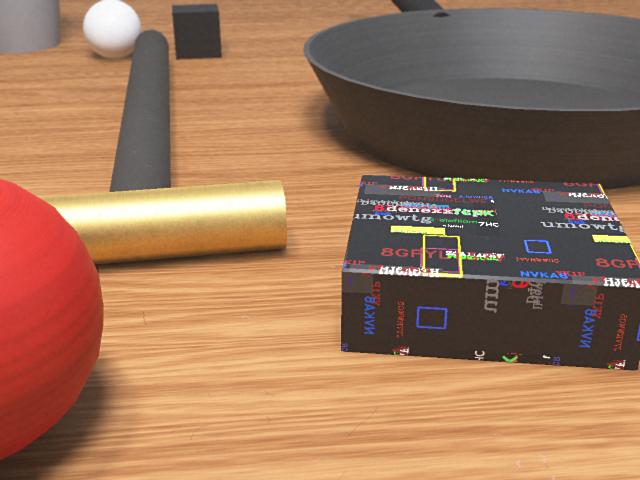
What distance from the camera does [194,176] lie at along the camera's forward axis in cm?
37.8

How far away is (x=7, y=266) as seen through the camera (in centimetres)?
17.1

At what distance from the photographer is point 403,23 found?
1.690ft

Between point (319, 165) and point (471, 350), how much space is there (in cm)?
17.5

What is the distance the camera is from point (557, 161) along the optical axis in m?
0.34

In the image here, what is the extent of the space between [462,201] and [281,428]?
0.11 meters

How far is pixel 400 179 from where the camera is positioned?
11.55 inches

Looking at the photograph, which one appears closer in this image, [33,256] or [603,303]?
[33,256]

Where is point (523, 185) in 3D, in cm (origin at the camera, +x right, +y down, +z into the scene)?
(7.4, -2.0, 28.7)

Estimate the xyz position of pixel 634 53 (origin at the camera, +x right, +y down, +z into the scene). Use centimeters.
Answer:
(19.6, -11.6, 48.9)

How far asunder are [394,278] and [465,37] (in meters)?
0.34

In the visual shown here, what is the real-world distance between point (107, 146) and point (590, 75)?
305mm

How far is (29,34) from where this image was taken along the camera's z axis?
2.025 feet

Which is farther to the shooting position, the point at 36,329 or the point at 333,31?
the point at 333,31

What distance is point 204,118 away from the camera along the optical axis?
46.2cm

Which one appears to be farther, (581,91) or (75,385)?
(581,91)

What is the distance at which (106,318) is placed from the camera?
262mm
